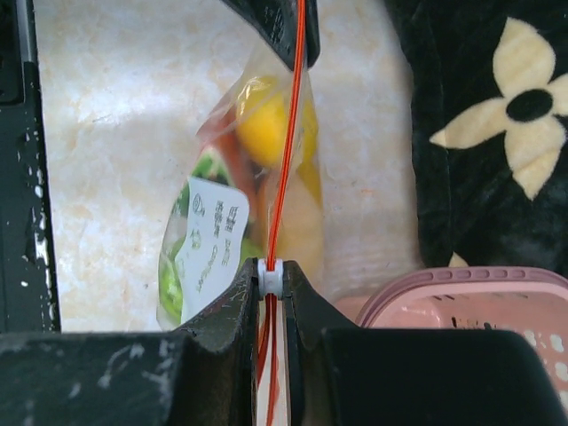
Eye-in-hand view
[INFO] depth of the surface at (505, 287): 24.1cm
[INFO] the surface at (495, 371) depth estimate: 3.2cm
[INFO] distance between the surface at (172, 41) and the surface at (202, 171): 30.1cm
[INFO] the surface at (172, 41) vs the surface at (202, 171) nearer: The surface at (202, 171)
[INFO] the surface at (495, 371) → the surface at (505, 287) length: 25.2cm
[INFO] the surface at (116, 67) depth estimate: 39.5cm
